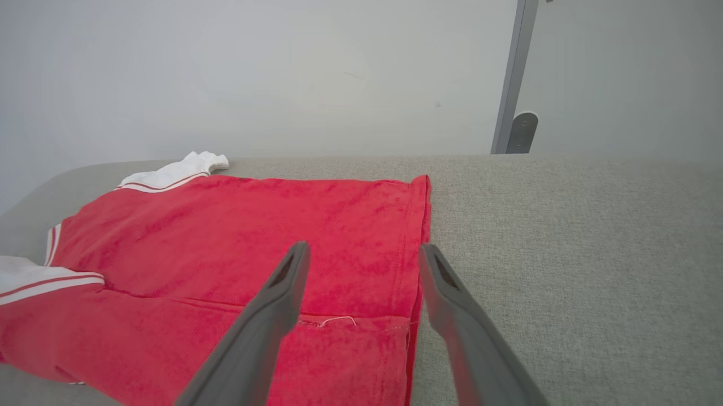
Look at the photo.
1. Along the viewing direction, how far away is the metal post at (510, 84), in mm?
447 mm
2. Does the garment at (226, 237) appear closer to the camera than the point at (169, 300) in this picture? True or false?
false
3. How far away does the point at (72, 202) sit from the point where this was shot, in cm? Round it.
41 cm
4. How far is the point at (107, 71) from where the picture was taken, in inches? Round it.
22 in
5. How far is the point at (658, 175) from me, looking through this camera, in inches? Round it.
10 in
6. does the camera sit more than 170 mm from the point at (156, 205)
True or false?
true
